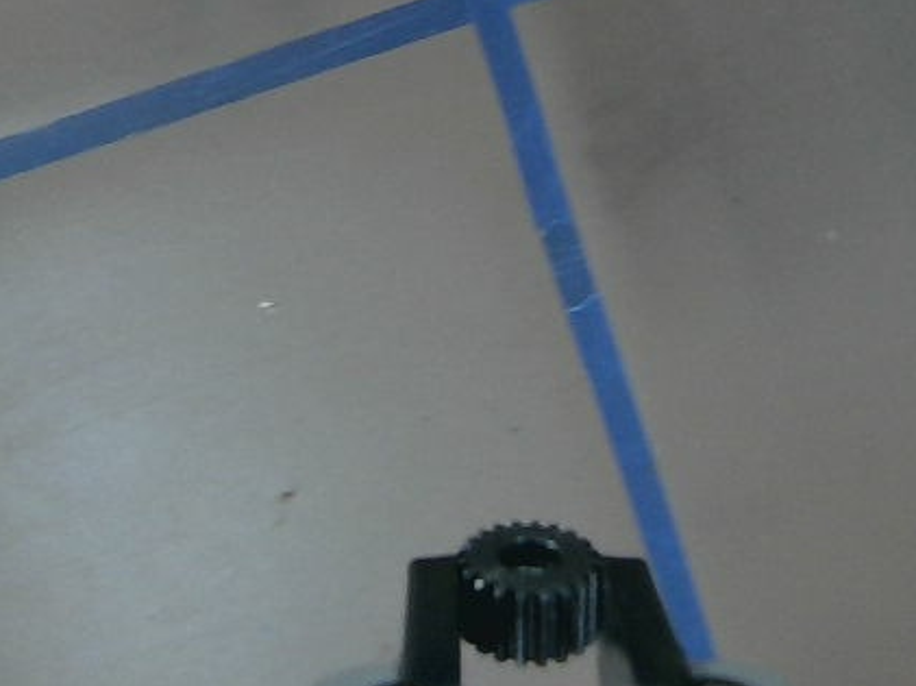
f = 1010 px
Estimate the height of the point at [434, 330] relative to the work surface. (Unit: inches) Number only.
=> 0.0
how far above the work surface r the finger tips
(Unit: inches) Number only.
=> 4.6
